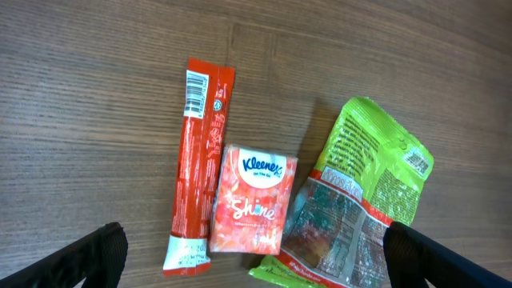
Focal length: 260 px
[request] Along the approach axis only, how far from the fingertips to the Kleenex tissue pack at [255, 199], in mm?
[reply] 75 millimetres or so.
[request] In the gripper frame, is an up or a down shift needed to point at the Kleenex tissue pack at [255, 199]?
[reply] It's down in the gripper's frame.
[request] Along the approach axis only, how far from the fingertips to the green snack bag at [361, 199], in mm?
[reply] 109 millimetres or so.
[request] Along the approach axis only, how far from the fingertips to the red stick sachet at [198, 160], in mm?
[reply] 88 millimetres or so.
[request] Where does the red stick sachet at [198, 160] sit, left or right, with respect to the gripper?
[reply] Left, that's it.
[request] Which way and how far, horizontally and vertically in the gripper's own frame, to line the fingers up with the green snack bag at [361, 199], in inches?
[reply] The gripper should go 3.6 inches to the right and 2.7 inches down.
